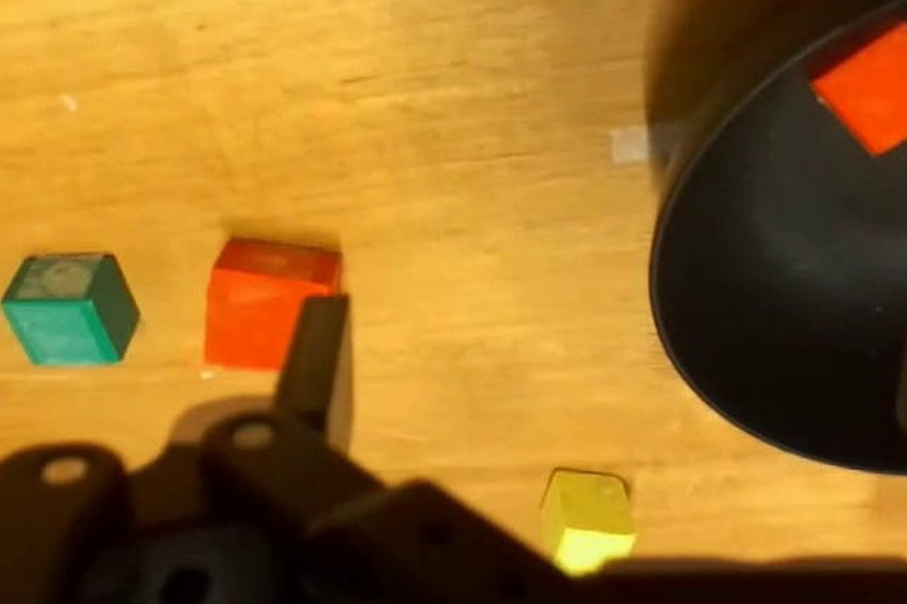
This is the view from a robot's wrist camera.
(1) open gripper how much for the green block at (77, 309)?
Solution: ~4.5 cm
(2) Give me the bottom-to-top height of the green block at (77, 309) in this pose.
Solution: ~2.6 cm
